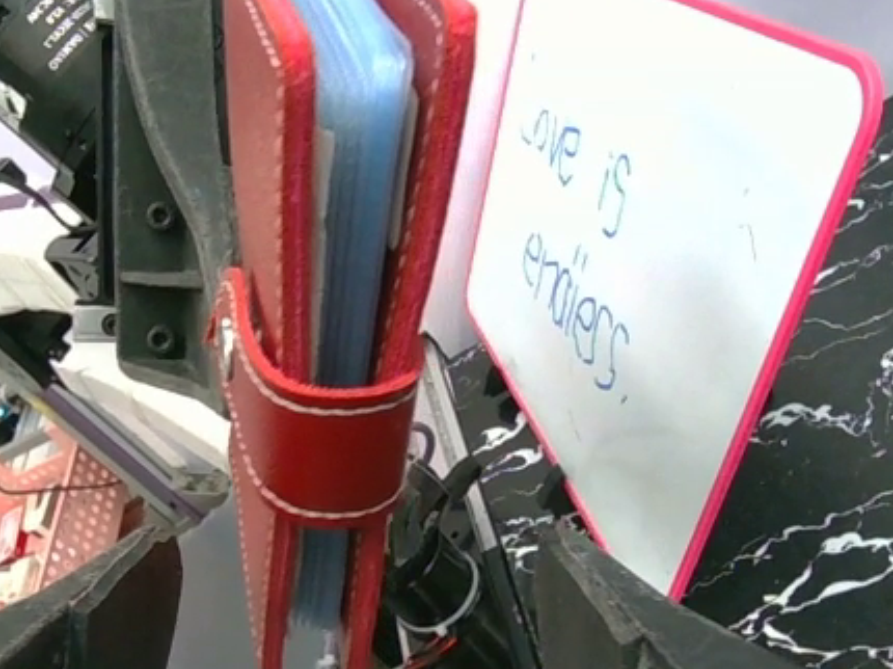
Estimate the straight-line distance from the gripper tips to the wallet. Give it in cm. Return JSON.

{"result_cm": 4.1}

